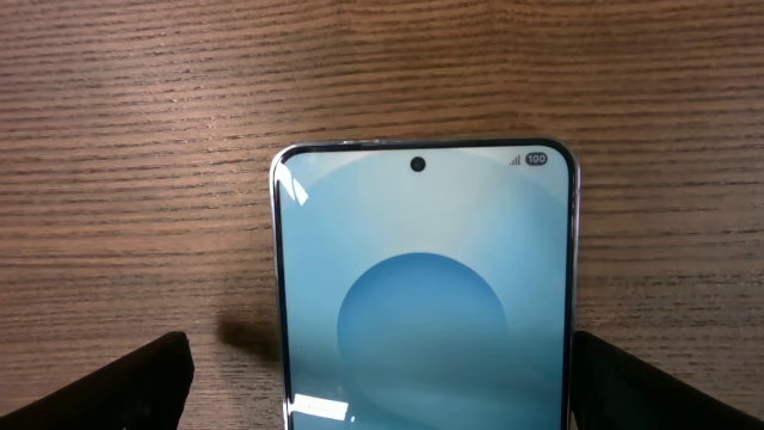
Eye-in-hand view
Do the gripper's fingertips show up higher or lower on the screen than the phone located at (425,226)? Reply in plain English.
In the picture, the gripper's fingertips appear lower than the phone located at (425,226).
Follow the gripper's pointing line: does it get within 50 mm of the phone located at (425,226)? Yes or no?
yes
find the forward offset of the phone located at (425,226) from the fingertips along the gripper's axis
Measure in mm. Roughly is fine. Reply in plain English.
Still 11 mm.
